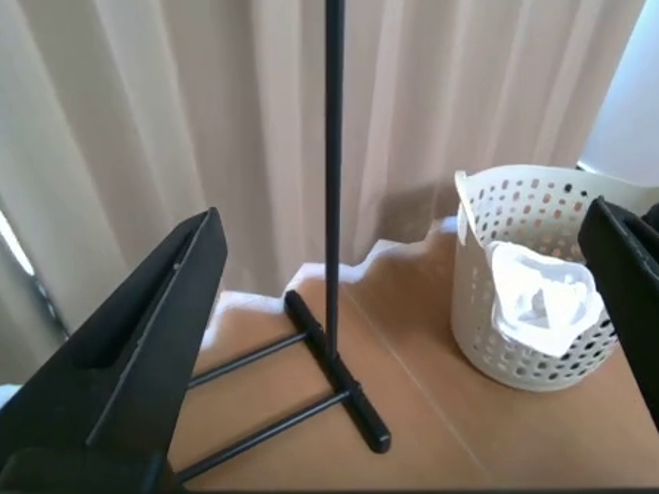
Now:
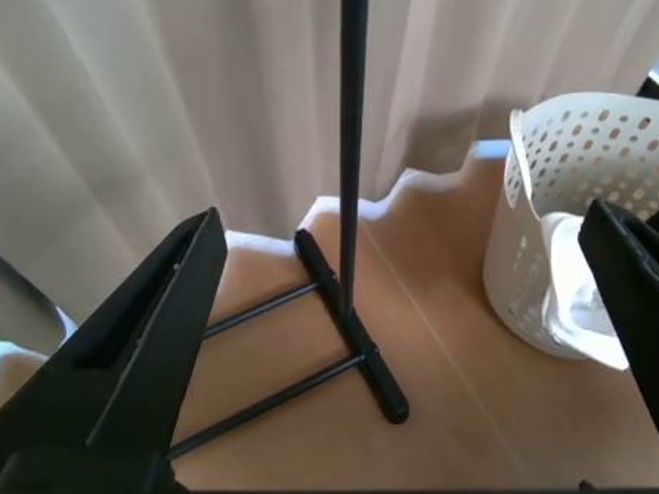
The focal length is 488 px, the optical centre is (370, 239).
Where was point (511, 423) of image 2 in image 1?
[484, 448]
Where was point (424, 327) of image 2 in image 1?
[401, 369]
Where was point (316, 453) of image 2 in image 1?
[306, 481]
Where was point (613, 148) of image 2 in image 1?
[548, 211]
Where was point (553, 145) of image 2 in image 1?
[498, 210]
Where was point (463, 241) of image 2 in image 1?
[432, 298]
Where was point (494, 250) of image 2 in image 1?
[456, 294]
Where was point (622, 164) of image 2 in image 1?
[557, 225]
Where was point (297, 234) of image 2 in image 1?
[286, 294]
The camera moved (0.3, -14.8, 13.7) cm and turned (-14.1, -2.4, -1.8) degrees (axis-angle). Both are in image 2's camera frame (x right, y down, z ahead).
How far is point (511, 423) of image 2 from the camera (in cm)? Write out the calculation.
In image 1: (484, 448)
Lens distortion: small
With the camera's turn undone = (484, 448) rotated by (14.1, 2.4, 1.8) degrees = (493, 322)
Parallax in y = 322 - 423 = -101 px
Pixels from centre = 322 - 239 = 83 px
Depth = (focal length · move down - pixels from centre · move ahead) / parallax = (488 · (-14.8) - 83 · 13.7) / (-101) = (-7222.4 - 1137.1) / (-101) = -8359.5 / (-101) = 82.8 cm
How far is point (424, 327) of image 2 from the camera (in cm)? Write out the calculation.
In image 1: (401, 369)
Lens distortion: small
With the camera's turn undone = (401, 369) rotated by (14.1, 2.4, 1.8) degrees = (418, 247)
Parallax in y = 247 - 327 = -80 px
Pixels from centre = 247 - 239 = 8 px
Depth = (focal length · move down - pixels from centre · move ahead) / parallax = (488 · (-14.8) - 8 · 13.7) / (-80) = (-7222.4 - 109.6) / (-80) = -7332 / (-80) = 91.7 cm
